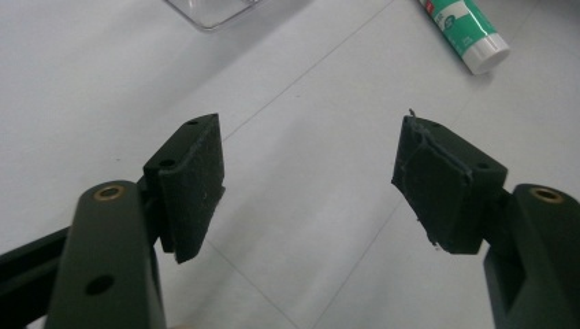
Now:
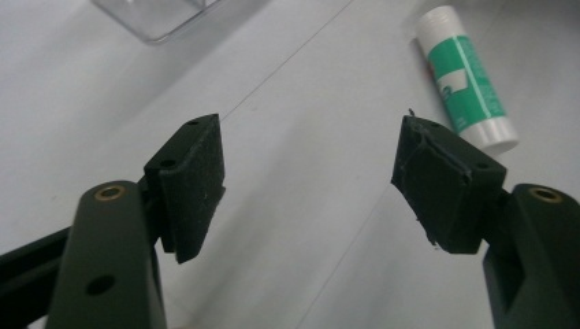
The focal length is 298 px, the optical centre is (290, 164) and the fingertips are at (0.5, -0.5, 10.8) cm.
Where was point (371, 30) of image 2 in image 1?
[404, 32]
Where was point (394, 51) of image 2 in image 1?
[425, 51]
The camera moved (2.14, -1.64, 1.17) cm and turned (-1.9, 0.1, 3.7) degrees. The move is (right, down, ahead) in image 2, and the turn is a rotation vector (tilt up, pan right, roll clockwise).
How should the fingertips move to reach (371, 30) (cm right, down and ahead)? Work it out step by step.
Match in image 1: (404, 32)
Lens distortion: small
Corrected for the turn = (404, 32) rotated by (1.9, -0.1, -3.7) degrees = (396, 13)
Parallax in x = 396 - 371 = 25 px
Pixels from centre = 396 - 290 = 106 px
Depth = (focal length × move right - pixels from centre × move ahead) / parallax = (298 × 2.14 - 106 × 1.17) / 25 = (637.72 - 124.02) / 25 = 513.7 / 25 = 20.5 cm
Right of the camera = (x - centre x) × depth / focal length = (371 - 290) × 20.5 / 298 = 5.6 cm
Down from the camera = (y - centre y) × depth / focal length = (30 - 164) × 20.5 / 298 = -9.2 cm
Offset = (right, down, depth) - fingertips = (5.6, -9.2, 20.5) - (0.5, -0.5, 10.8) = (5.1, -8.7, 9.7) cm
Between the fingers? no
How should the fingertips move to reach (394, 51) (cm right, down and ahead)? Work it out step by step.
Match in image 1: (425, 51)
Lens distortion: small
Corrected for the turn = (425, 51) rotated by (1.9, -0.1, -3.7) degrees = (418, 31)
Parallax in x = 418 - 394 = 24 px
Pixels from centre = 418 - 290 = 128 px
Depth = (focal length × move right - pixels from centre × move ahead) / parallax = (298 × 2.14 - 128 × 1.17) / 24 = (637.72 - 149.76) / 24 = 487.96 / 24 = 20.3 cm
Right of the camera ≈ 7.2 cm
Down from the camera ≈ -7.8 cm
Offset = (right, down, depth) - fingertips = (7.2, -7.8, 20.3) - (0.5, -0.5, 10.8) = (6.7, -7.3, 9.5) cm
Between the fingers? no
